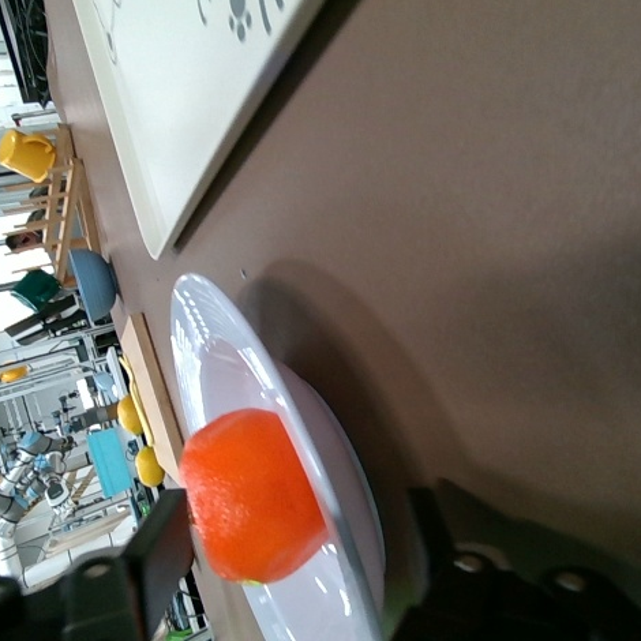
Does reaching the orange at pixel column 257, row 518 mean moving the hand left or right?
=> left
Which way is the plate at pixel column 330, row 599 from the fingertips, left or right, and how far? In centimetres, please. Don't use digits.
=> one centimetre right
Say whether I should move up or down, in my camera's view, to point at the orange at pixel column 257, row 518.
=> down
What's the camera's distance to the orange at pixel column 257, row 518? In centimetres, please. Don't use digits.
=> twenty centimetres
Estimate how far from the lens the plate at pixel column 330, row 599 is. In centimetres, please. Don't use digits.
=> twenty-four centimetres
